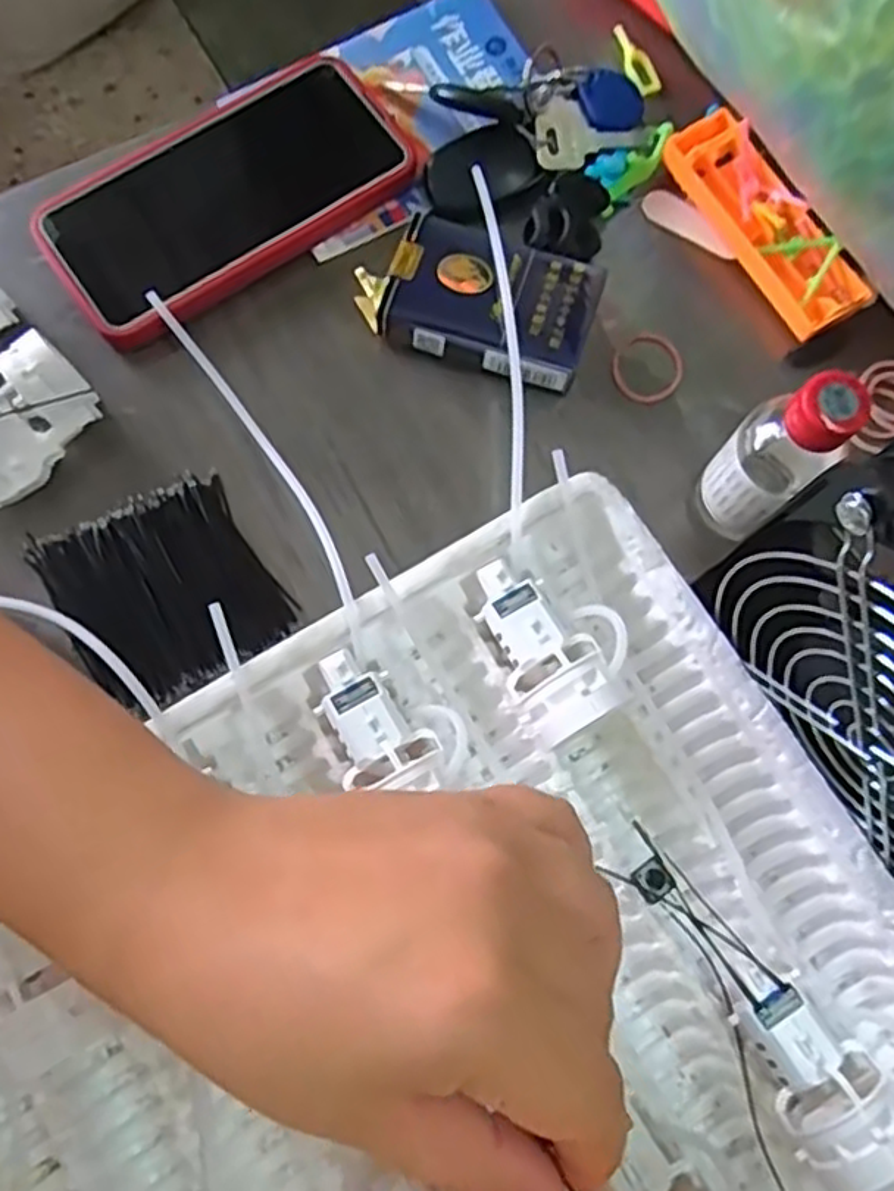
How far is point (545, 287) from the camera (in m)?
0.347
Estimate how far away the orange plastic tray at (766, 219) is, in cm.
37.4
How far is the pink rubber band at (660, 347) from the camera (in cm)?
37.0
